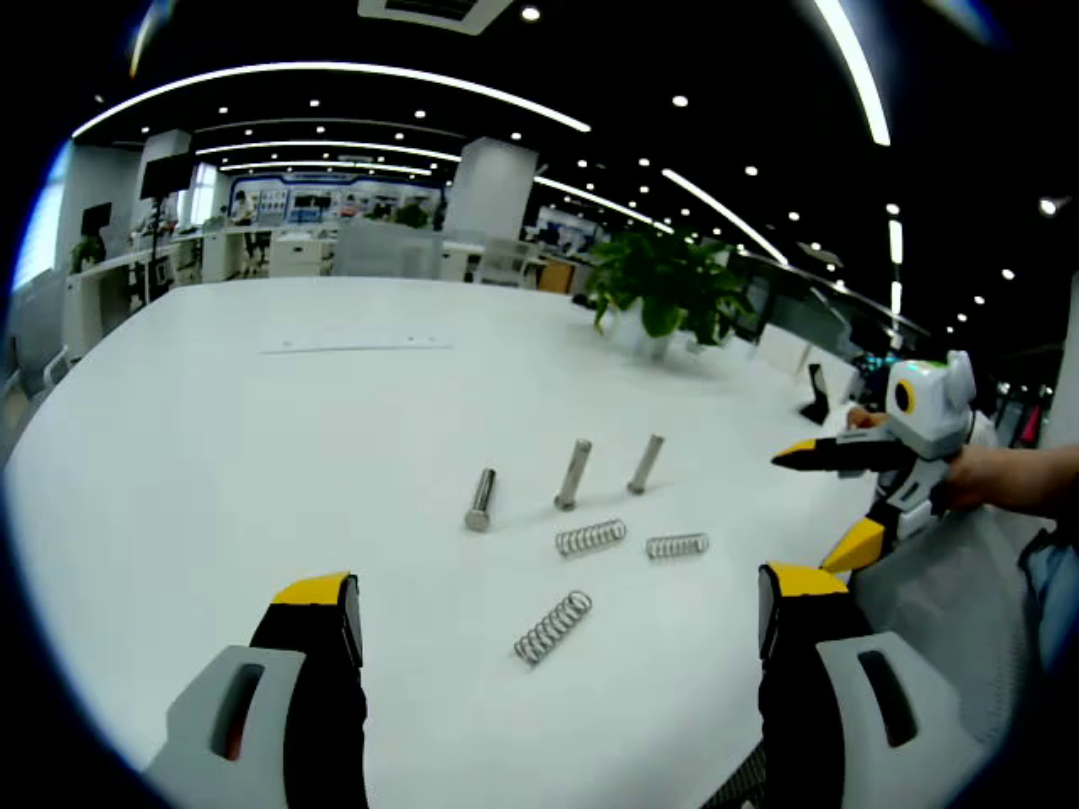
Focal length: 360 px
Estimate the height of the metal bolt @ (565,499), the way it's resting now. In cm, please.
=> 5.7 centimeters
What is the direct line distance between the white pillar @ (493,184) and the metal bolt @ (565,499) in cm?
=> 559.3 centimeters
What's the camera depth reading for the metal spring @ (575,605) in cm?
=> 19.4 centimeters
